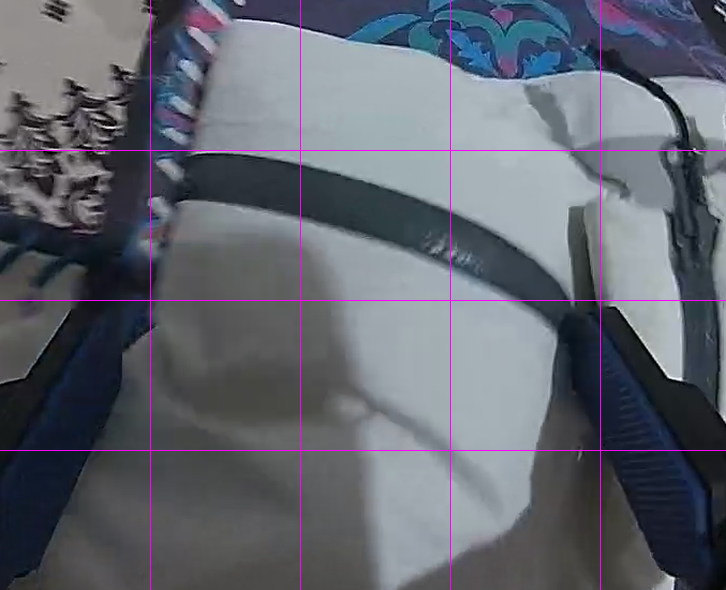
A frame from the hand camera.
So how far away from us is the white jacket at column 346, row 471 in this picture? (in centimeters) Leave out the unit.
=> 9.7
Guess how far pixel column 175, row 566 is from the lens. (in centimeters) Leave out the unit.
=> 9.3
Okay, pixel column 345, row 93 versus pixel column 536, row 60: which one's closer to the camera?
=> pixel column 345, row 93
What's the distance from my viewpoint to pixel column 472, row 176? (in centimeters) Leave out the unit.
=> 11.6
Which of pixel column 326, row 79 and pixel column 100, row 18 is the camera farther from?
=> pixel column 100, row 18
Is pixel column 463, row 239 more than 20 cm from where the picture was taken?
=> no
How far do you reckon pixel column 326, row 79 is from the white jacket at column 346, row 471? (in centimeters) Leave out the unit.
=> 7.3
